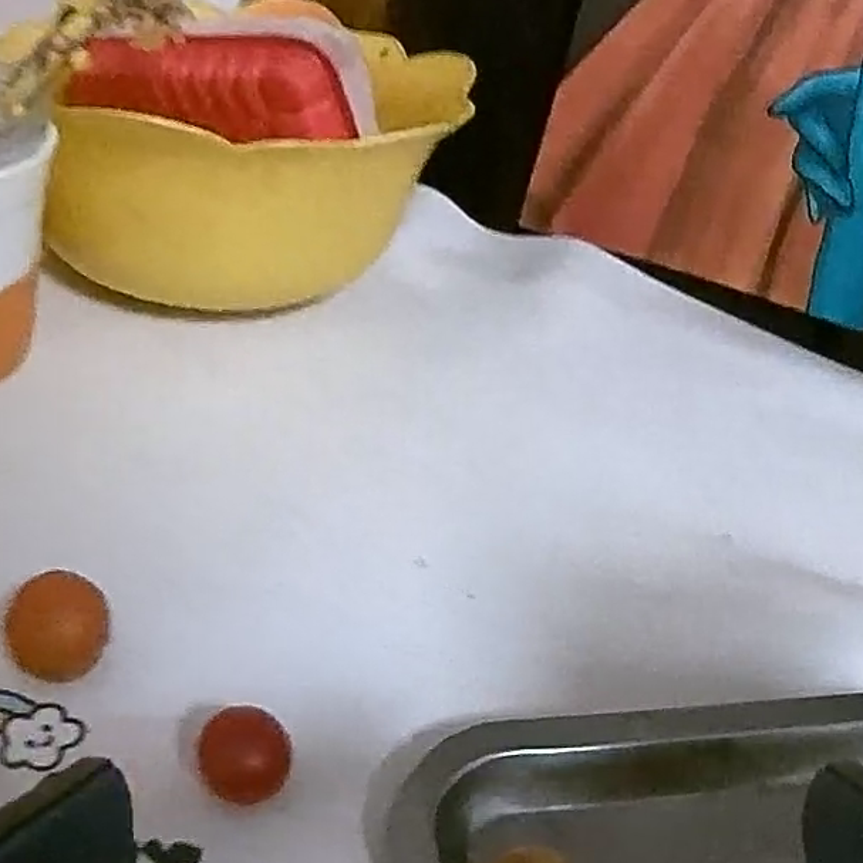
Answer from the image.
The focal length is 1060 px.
<question>Which one is more in the foreground, the yellow bowl at [161, 211] or the red tomato at [240, 749]?</question>
<answer>The red tomato is nearer the lens.</answer>
<question>Give me the width of the red tomato at [240, 749], please.</question>
<answer>About 2.3 cm.</answer>
<question>Please give distance of the yellow bowl at [161, 211] from the red tomato at [240, 749].</question>
<answer>About 21.7 cm, straight-line.</answer>
